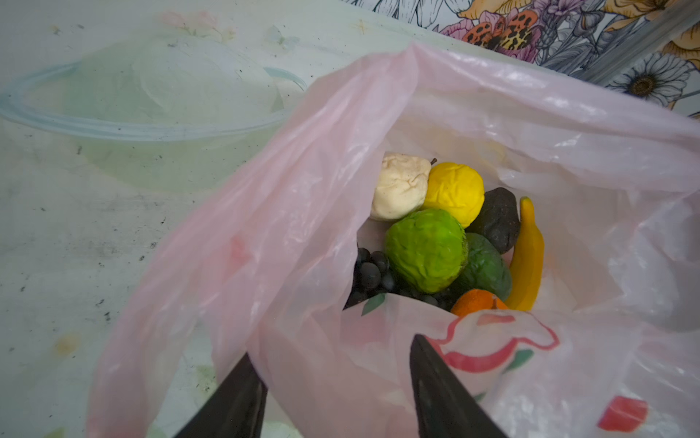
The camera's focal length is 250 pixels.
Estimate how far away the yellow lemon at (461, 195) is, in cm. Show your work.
Real size ~ 4.3 cm
Edges: (428, 179), (482, 205)
Size in the image = sqrt((482 - 428)**2 + (205 - 179)**2) = 60 px
Depth = focal length * real size / size in the image = 250 * 4.3 / 60 = 17.9 cm
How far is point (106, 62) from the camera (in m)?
0.25
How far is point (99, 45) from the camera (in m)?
0.25
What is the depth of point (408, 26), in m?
0.45
